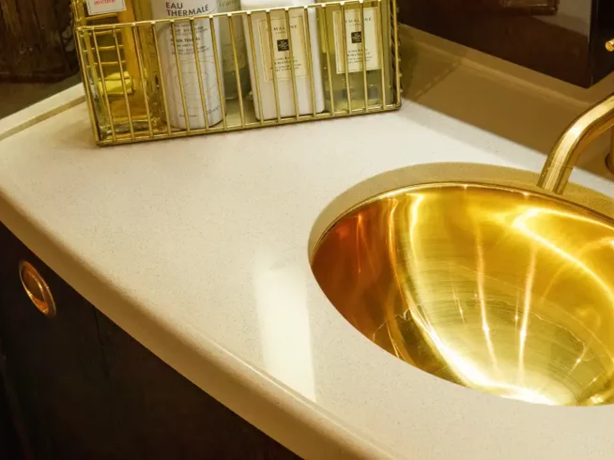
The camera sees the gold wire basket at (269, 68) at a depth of 113.0 centimeters.
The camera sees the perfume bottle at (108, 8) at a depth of 108.1 centimeters.
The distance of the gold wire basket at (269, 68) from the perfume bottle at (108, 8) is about 13.0 centimeters.
